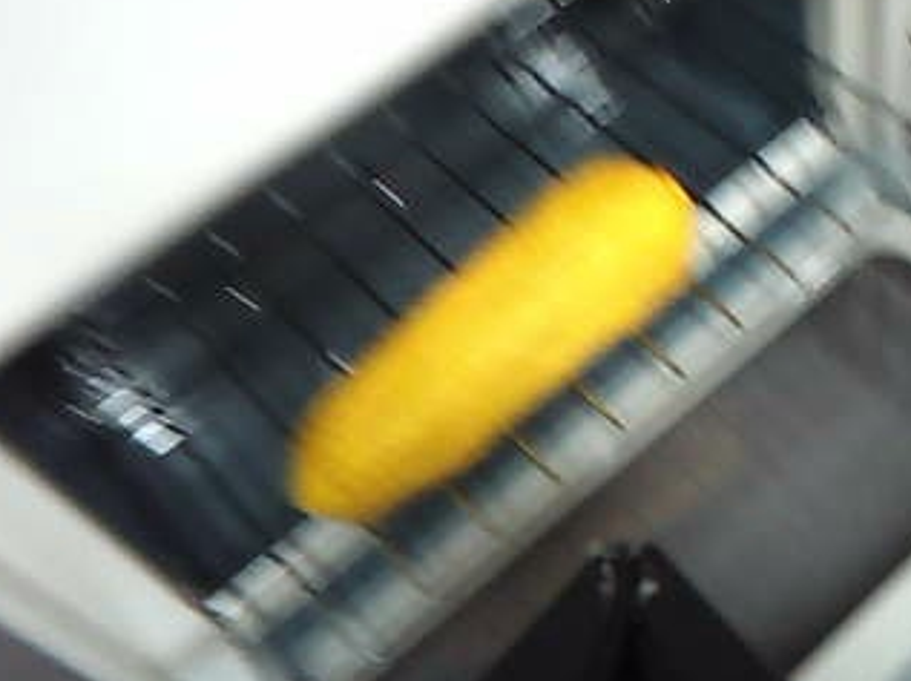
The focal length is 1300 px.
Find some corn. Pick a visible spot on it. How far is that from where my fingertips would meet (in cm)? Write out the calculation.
Where the fingertips would meet: pixel (638, 639), depth ≈ 12.3 cm
Corn: pixel (590, 260), depth ≈ 36.3 cm
Ahead = object depth - fingertip depth = 36.3 - 12.3 = 24.0 cm
Right of the fingertips ≈ -1.1 cm
Down from the fingertips ≈ -4.8 cm
Total distance = √(ahead² + right² + down²) = √(24.0² + (-1.1)² + (-4.8)²) = 24.5 cm
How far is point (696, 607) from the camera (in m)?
0.11
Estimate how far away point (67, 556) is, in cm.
31.5
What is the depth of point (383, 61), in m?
0.28
